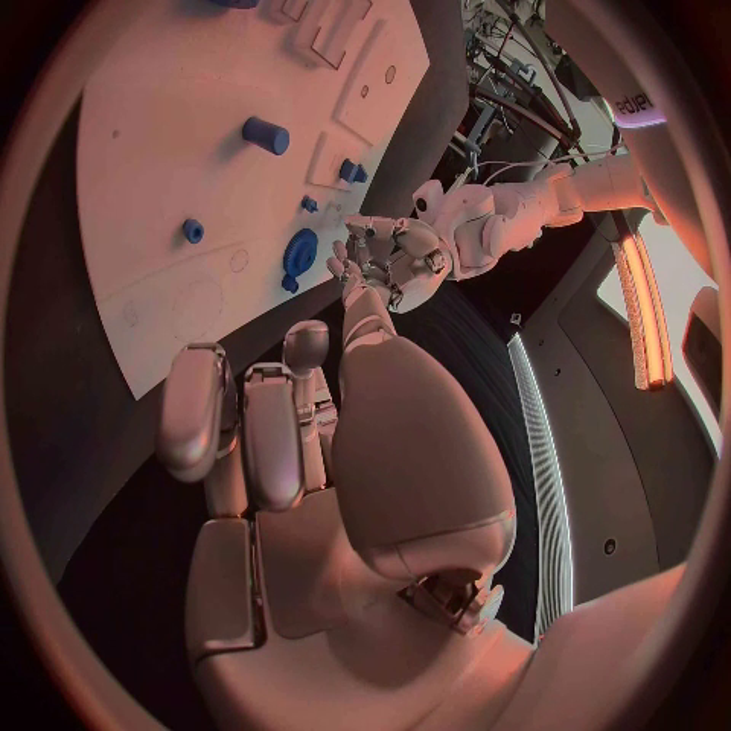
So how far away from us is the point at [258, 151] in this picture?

approximately 0.126 m

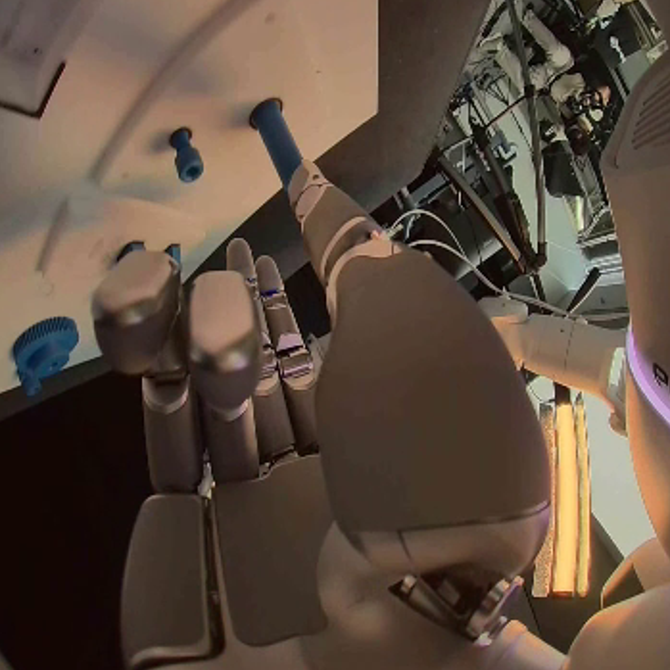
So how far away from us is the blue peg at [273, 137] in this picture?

approximately 0.118 m

